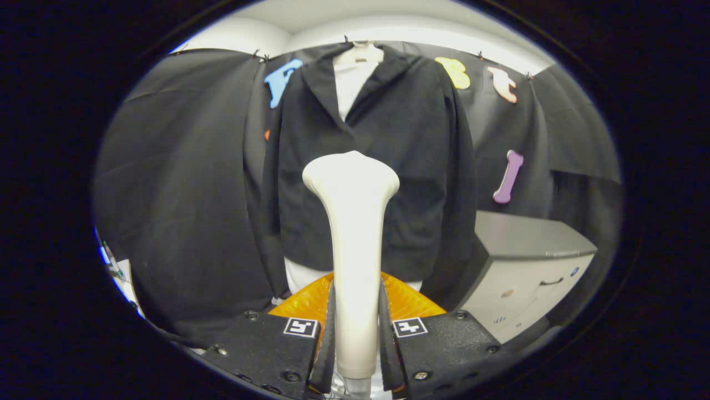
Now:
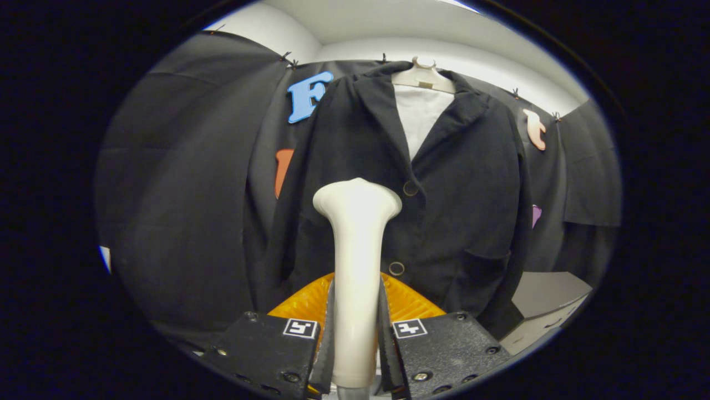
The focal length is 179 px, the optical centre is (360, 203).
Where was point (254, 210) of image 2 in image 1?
[254, 187]
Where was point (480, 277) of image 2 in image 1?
[418, 200]
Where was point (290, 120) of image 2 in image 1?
[271, 105]
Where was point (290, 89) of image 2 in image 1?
[267, 80]
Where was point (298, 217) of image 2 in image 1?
[278, 172]
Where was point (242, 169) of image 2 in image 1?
[237, 154]
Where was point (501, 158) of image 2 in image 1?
[425, 103]
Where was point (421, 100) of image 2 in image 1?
[355, 72]
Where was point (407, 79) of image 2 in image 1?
[347, 58]
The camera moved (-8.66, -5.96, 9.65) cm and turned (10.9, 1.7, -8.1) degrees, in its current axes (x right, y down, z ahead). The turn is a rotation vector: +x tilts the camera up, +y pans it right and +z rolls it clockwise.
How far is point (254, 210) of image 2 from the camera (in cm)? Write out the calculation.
Same point in image 1: (254, 187)
Lens distortion: too large to triangulate
Estimated depth ≈ 75.3 cm
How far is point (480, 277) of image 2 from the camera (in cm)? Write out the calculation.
Same point in image 1: (418, 200)
Lens distortion: too large to triangulate
Estimated depth ≈ 18.8 cm
